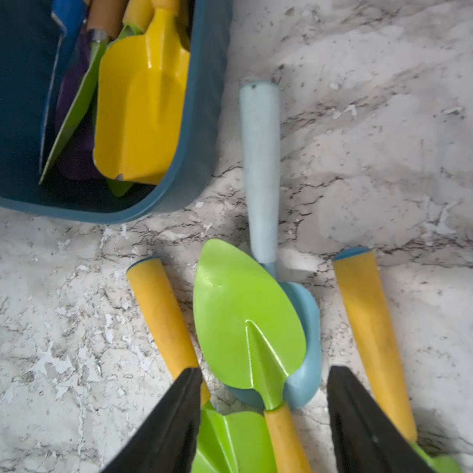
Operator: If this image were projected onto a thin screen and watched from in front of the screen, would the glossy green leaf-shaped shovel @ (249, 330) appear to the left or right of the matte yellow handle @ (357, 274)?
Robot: left
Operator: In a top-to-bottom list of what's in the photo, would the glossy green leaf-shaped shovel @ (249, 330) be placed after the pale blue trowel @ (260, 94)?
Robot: yes
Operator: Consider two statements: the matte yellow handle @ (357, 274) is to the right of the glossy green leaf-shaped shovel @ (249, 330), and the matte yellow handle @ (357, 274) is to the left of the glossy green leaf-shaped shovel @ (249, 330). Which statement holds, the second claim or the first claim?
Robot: the first claim
